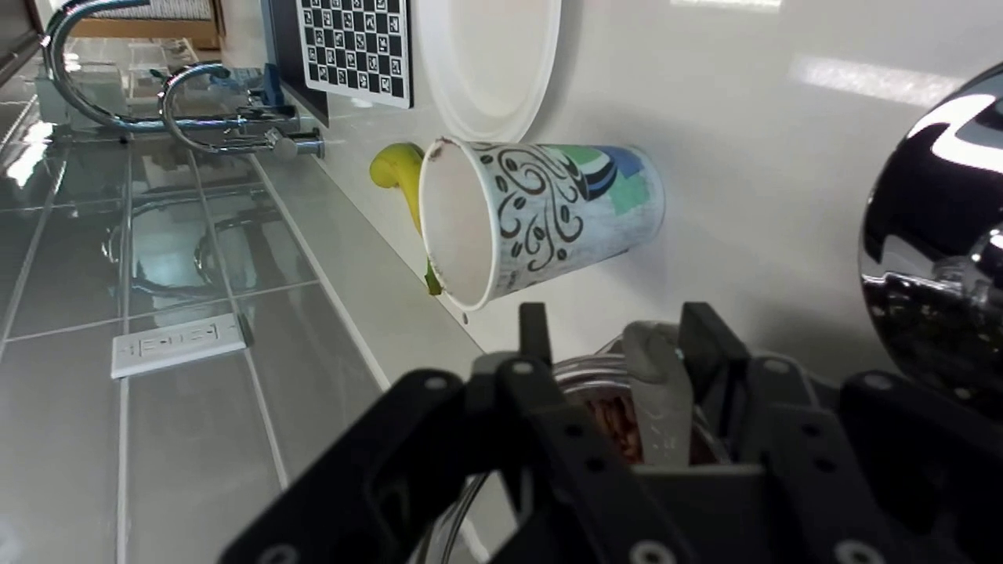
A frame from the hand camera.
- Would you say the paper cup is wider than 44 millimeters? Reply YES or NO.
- YES
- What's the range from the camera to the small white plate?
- It's about 438 millimeters away.
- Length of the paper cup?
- Maybe 125 millimeters.
